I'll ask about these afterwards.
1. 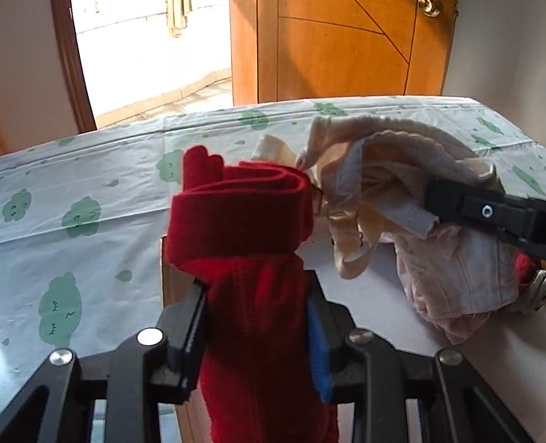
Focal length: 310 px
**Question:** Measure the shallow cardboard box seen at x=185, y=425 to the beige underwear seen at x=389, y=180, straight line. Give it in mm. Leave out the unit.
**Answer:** 158

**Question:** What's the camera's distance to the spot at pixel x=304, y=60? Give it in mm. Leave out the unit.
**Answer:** 1013

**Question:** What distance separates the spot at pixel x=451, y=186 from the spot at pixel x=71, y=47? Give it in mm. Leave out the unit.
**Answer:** 1011

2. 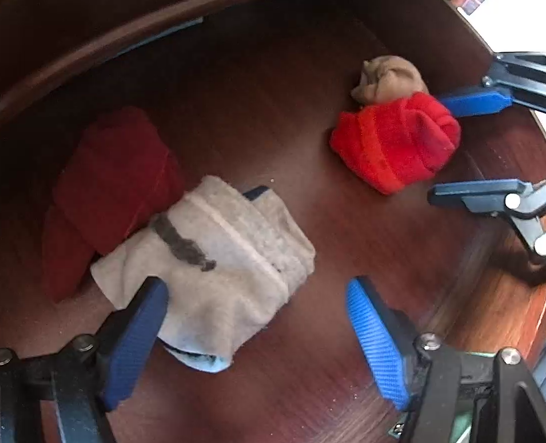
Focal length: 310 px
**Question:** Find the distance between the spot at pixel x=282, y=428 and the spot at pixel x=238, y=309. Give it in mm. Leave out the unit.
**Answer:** 87

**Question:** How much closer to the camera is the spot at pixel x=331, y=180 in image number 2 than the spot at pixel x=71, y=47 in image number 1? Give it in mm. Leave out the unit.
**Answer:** 477

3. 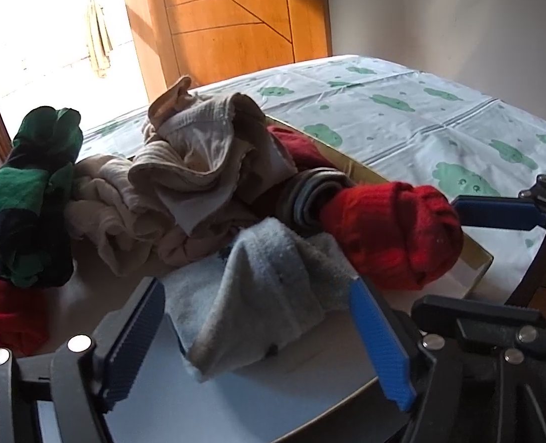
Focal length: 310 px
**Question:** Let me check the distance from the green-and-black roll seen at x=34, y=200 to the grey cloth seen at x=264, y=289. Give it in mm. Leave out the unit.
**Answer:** 137

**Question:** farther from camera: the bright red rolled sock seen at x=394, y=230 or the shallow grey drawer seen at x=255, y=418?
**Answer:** bright red rolled sock

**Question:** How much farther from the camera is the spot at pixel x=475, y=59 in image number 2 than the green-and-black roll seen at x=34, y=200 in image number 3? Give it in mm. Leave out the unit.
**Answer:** 51

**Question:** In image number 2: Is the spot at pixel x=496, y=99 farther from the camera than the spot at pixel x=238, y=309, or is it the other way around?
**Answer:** spot at pixel x=496, y=99

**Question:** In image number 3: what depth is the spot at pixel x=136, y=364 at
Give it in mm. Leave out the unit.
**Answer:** 78

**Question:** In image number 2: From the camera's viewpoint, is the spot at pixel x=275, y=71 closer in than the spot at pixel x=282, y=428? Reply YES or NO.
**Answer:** NO

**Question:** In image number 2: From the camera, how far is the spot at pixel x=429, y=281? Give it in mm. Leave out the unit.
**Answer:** 191

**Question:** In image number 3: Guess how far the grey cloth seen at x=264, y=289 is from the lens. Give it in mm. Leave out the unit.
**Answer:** 125

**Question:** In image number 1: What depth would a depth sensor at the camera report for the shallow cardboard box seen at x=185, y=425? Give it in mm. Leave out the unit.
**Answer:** 126

